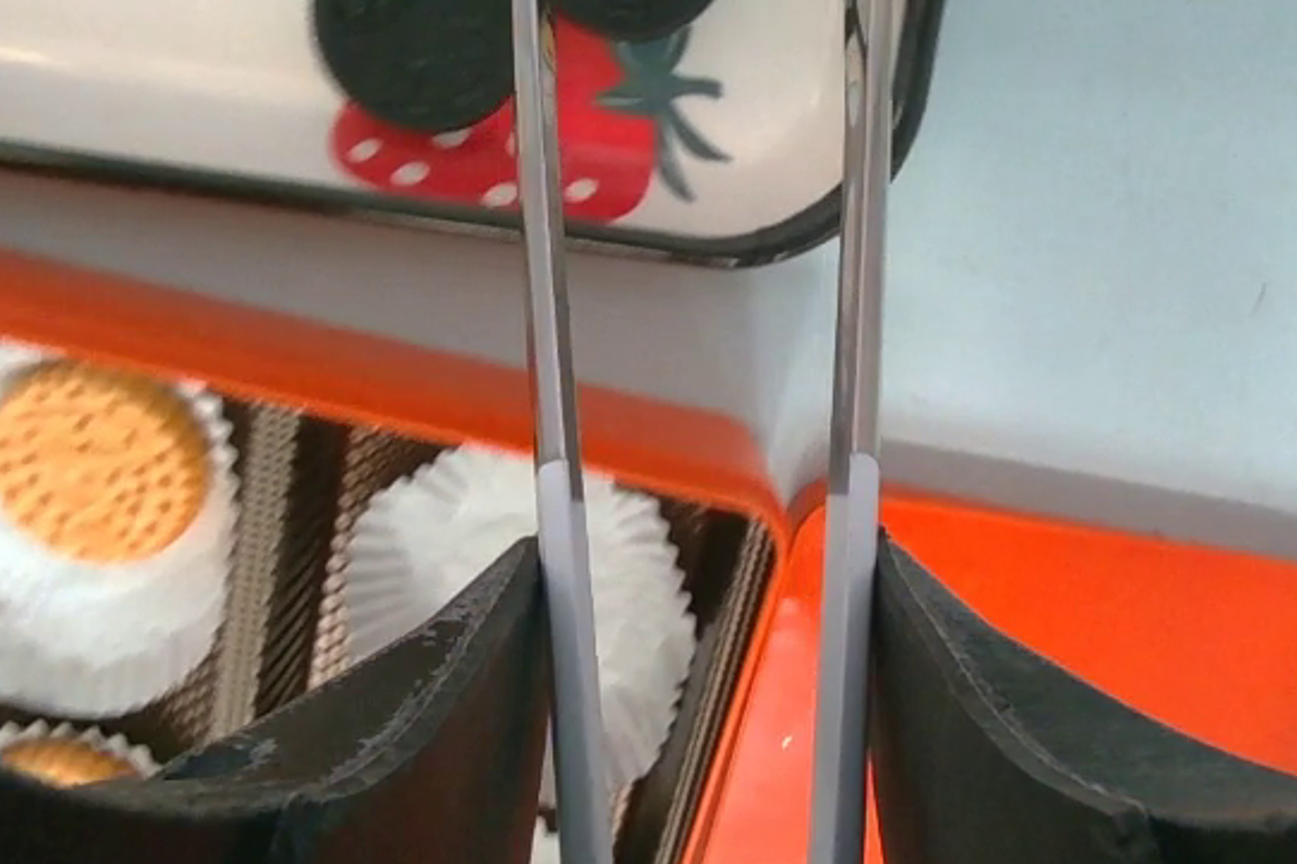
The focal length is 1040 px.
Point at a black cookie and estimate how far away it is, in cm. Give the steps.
Pixel: (410, 3)
Edge pixels: (315, 20), (508, 15)
Size in pixels = sqrt((508 - 315)**2 + (20 - 15)**2) = 193 px
Actual size ~ 4.1 cm
Depth = focal length * actual size / size in pixels = 1040 * 4.1 / 193 = 22.1 cm
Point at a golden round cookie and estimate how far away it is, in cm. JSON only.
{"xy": [94, 446], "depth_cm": 23.2}
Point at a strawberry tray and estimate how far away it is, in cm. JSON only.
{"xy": [51, 20], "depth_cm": 22.0}
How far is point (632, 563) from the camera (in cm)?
24.6
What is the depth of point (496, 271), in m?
0.245
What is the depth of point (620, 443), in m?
0.216
